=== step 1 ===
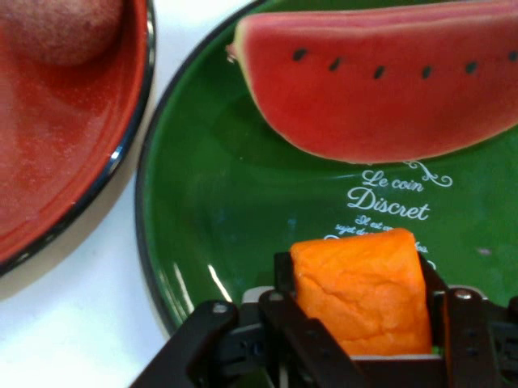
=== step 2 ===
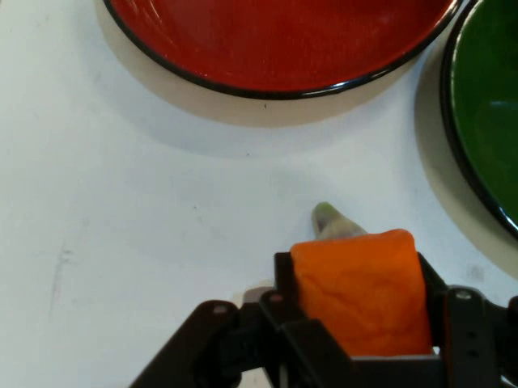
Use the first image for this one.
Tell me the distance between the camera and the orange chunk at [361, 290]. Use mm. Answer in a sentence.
The orange chunk at [361, 290] lies at roughly 168 millimetres from the camera.
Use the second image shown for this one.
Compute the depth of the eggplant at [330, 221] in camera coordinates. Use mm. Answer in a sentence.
In camera coordinates, the eggplant at [330, 221] has a depth of 279 millimetres.
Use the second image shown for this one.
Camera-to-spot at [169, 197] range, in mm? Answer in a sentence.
The photo places the spot at [169, 197] at a depth of 302 millimetres.
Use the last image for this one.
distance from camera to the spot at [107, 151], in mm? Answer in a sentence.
The depth of the spot at [107, 151] is 314 millimetres.
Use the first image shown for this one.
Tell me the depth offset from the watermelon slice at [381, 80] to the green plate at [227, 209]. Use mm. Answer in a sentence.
The additional distance from the camera to the green plate at [227, 209], beyond the watermelon slice at [381, 80], is 45 millimetres.
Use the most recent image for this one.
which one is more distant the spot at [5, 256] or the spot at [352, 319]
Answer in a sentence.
Between the spot at [5, 256] and the spot at [352, 319], the more distant from the lens is the spot at [5, 256].
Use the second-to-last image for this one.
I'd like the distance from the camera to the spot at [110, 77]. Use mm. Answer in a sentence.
The photo places the spot at [110, 77] at a depth of 251 millimetres.
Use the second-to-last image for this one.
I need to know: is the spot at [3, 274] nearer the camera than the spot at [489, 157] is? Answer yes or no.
yes
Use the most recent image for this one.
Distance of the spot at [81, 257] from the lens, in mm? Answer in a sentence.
By my estimate, the spot at [81, 257] is 293 millimetres from the camera.
